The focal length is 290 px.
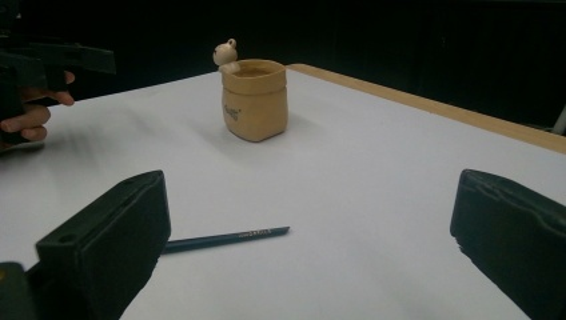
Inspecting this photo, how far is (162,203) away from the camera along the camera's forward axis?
8.1 cm

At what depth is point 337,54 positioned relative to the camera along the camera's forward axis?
148.5cm

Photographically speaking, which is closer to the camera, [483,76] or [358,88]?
[358,88]

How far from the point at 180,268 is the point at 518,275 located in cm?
18.4

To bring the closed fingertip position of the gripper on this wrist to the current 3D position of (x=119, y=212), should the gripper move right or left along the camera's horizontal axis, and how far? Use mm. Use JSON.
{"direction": "left", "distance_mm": 45}

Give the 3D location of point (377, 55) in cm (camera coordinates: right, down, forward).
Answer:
(46.5, -51.4, 142.1)

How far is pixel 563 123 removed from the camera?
4.022 ft

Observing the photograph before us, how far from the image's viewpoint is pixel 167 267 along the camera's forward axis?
0.642 ft

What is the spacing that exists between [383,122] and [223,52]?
21.8 centimetres

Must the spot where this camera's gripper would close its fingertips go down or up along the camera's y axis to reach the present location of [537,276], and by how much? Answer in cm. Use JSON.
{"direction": "down", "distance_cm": 1.9}

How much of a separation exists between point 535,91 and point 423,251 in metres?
1.75

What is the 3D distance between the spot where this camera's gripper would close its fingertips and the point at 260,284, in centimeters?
10.4

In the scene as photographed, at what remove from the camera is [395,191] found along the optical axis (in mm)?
259

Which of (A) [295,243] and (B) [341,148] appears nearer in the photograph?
(A) [295,243]

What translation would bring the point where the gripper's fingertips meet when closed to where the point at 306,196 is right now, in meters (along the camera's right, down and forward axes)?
(0.012, 0.026, 0.144)

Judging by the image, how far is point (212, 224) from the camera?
0.23m

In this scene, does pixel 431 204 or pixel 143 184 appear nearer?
pixel 143 184

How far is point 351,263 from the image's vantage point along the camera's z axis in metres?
0.20

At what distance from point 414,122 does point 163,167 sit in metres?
0.31

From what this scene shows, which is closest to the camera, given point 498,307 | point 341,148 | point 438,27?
point 498,307

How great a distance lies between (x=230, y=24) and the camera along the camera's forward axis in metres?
0.94

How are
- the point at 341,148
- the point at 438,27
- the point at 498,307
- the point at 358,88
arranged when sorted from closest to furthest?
the point at 498,307 → the point at 341,148 → the point at 358,88 → the point at 438,27

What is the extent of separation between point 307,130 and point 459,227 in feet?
0.96

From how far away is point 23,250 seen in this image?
0.21m

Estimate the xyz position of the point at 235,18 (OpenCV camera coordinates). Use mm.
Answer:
(-153, -465, 947)

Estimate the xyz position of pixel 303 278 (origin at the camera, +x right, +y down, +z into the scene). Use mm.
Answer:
(14, 76, 187)

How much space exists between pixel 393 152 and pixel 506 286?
0.26m
